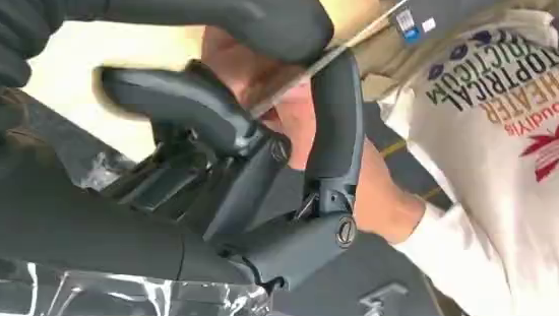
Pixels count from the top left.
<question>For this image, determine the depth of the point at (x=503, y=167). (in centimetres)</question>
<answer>I'd say 61.8 cm.</answer>
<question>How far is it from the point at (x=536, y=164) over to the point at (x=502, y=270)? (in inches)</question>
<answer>Just about 6.4 in.</answer>
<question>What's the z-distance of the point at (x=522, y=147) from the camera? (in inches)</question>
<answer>The depth is 24.3 in.</answer>
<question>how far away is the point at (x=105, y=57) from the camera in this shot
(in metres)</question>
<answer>Somewhere near 0.426 m.</answer>
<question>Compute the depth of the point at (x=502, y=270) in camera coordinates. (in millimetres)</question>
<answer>Roughly 556 mm.</answer>
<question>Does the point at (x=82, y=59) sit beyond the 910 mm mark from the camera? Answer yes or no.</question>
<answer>no</answer>
